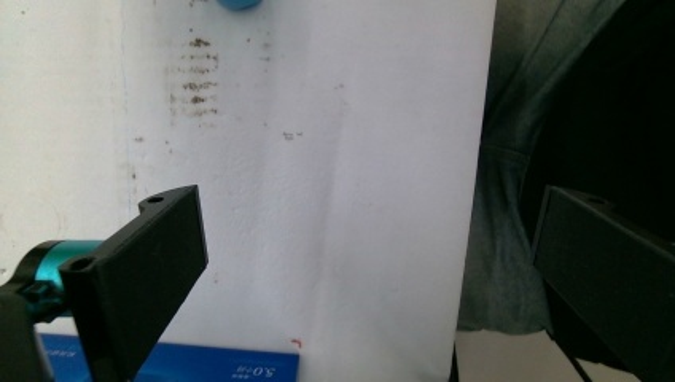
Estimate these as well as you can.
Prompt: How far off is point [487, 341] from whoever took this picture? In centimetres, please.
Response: roughly 83.8 cm

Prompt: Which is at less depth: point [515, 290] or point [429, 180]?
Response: point [429, 180]

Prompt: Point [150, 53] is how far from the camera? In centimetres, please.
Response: roughly 28.0 cm

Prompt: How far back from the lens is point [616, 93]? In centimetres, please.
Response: roughly 30.4 cm

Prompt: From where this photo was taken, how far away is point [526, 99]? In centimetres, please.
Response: roughly 35.4 cm

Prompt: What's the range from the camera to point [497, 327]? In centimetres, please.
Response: roughly 39.0 cm

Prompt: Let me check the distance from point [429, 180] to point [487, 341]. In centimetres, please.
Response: roughly 71.9 cm

